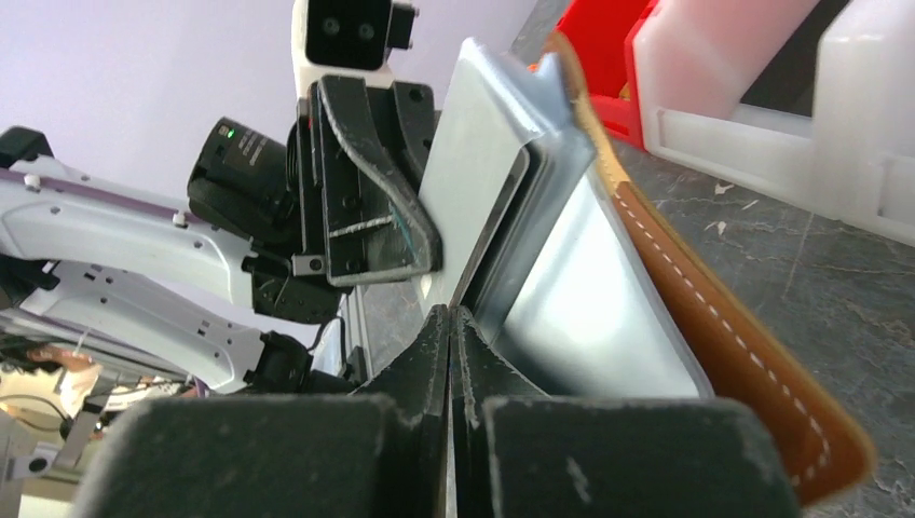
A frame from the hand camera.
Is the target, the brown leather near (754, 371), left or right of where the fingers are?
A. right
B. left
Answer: A. right
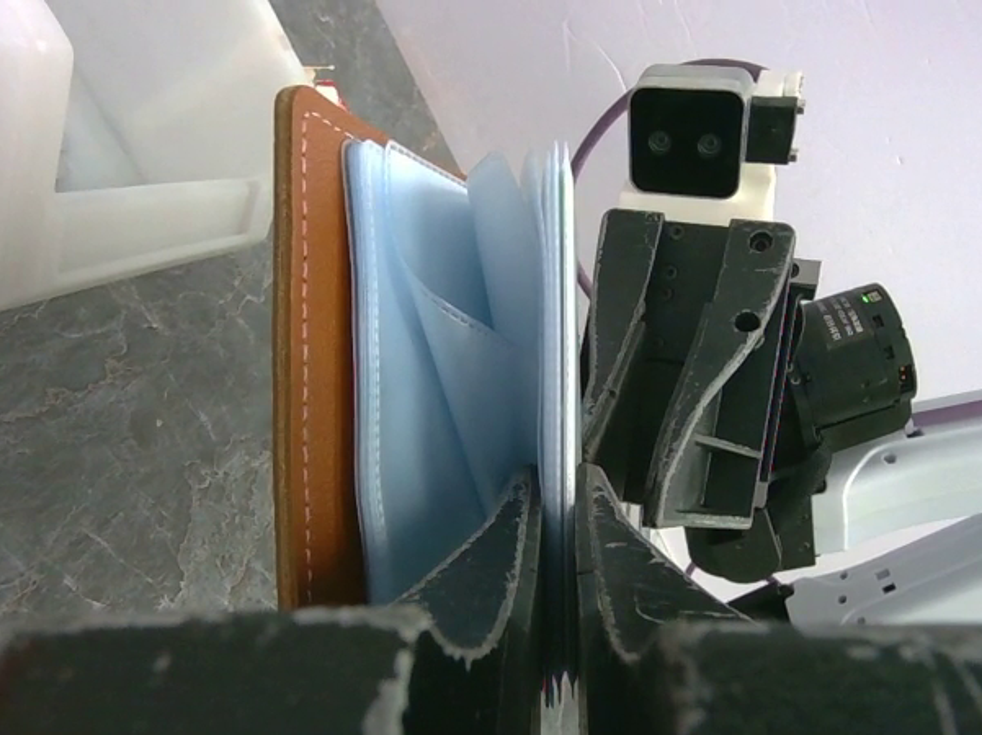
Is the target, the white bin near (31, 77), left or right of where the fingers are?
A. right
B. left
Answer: B. left
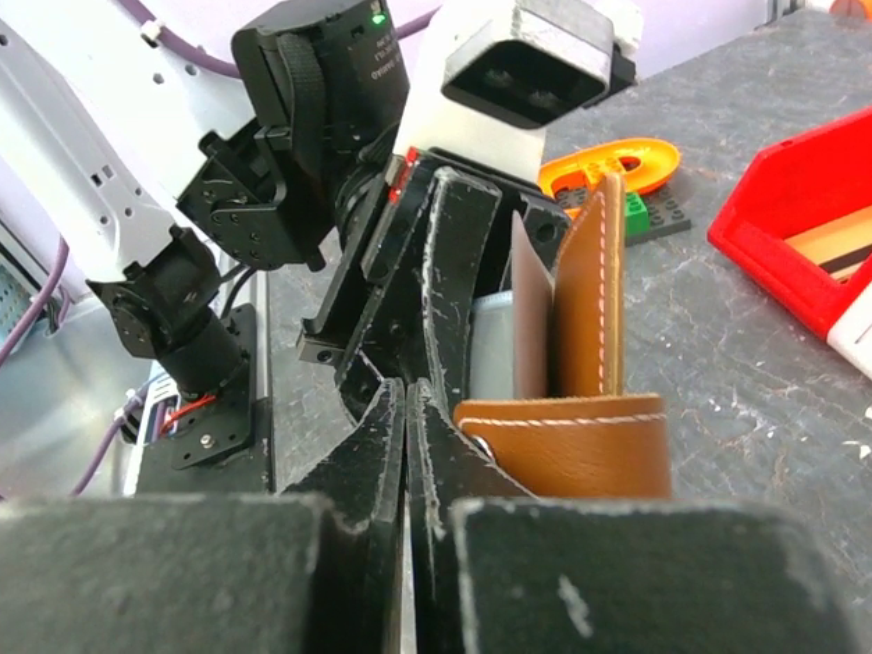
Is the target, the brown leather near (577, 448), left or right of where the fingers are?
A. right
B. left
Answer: A. right
